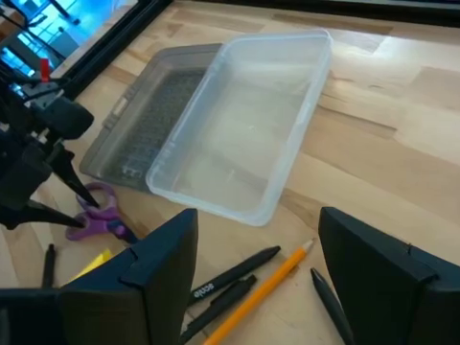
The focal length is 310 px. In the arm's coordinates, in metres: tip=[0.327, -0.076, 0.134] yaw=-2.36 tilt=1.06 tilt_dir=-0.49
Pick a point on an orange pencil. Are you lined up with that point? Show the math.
Orange pencil: at (255, 298)
Spot straight below the gripper: (349, 308)
Offset right in the image: about -0.066 m
Offset up in the image: about 0.012 m
Image right, in the arm's axes = (cos(yaw), sin(yaw)) = (cos(-2.36), sin(-2.36)) = (-0.710, -0.704)
Image up, in the arm's axes = (-sin(yaw), cos(yaw)) = (0.704, -0.710)
Move = offset right * image right + offset up * image up = -0.066 * (-0.710, -0.704) + 0.012 * (0.704, -0.710) = (0.055, 0.038) m
Target = tip + move = (0.327, -0.076) + (0.055, 0.038) = (0.382, -0.038) m
Distance to move = sqrt(0.055^2 + 0.038^2) = 0.067 m
Lined up (within 0.02 m)? 0.067 >= 0.02, so no
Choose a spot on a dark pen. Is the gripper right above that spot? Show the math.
Dark pen: at (241, 269)
Spot straight below the gripper: (349, 308)
Offset right in the image: about -0.077 m
Offset up in the image: about 0.036 m
Image right, in the arm's axes = (cos(yaw), sin(yaw)) = (cos(-2.36), sin(-2.36)) = (-0.710, -0.704)
Image up, in the arm's axes = (-sin(yaw), cos(yaw)) = (0.704, -0.710)
Move = offset right * image right + offset up * image up = -0.077 * (-0.710, -0.704) + 0.036 * (0.704, -0.710) = (0.080, 0.029) m
Target = tip + move = (0.327, -0.076) + (0.080, 0.029) = (0.407, -0.047) m
Distance to move = sqrt(0.080^2 + 0.029^2) = 0.085 m
Lined up (within 0.02 m)? 0.085 >= 0.02, so no
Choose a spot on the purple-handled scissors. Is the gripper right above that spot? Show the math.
Purple-handled scissors: at (102, 221)
Spot straight below the gripper: (349, 308)
Offset right in the image: about -0.251 m
Offset up in the image: about 0.114 m
Image right, in the arm's axes = (cos(yaw), sin(yaw)) = (cos(-2.36), sin(-2.36)) = (-0.710, -0.704)
Image up, in the arm's axes = (-sin(yaw), cos(yaw)) = (0.704, -0.710)
Move = offset right * image right + offset up * image up = -0.251 * (-0.710, -0.704) + 0.114 * (0.704, -0.710) = (0.258, 0.096) m
Target = tip + move = (0.327, -0.076) + (0.258, 0.096) = (0.585, 0.020) m
Distance to move = sqrt(0.258^2 + 0.096^2) = 0.275 m
Lined up (within 0.02 m)? 0.275 >= 0.02, so no
